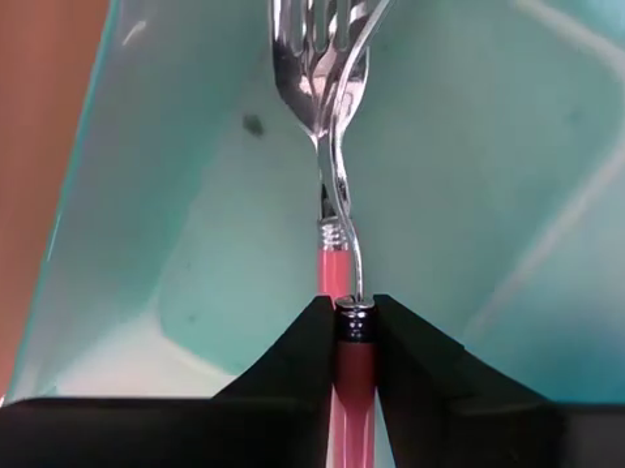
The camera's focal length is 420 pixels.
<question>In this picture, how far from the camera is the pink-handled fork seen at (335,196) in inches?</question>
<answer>4.3 in</answer>
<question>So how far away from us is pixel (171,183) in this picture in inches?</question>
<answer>5.9 in</answer>
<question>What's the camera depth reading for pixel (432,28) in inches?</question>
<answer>4.8 in</answer>
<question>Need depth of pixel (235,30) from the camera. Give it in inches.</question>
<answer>5.2 in</answer>
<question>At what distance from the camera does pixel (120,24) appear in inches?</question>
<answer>5.2 in</answer>
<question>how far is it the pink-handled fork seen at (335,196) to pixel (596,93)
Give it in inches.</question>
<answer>3.3 in</answer>
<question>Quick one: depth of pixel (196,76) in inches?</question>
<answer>5.4 in</answer>
